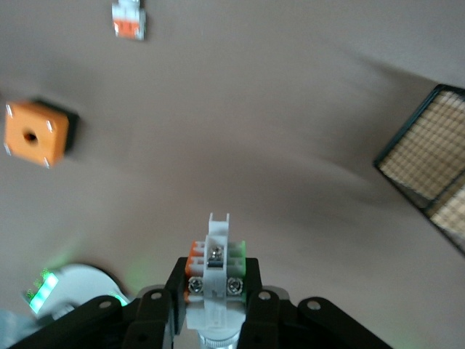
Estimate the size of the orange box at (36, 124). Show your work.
Actual size ≈ 9.3 cm
Edge pixels: (30, 160), (40, 103)
Apparent size = √((40 − 30)² + (160 − 103)²) = 58 px
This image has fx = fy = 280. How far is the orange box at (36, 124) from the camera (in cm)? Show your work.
Distance from the camera = focal length × actual size ÷ apparent size = 280 × 9.3 ÷ 58 = 44.9 cm
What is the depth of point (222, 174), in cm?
51.0
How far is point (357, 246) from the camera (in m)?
0.577
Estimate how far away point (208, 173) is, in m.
0.511
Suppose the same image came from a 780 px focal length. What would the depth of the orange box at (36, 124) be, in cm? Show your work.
Distance from the camera = focal length × actual size ÷ apparent size = 780 × 9.3 ÷ 58 = 125.1 cm
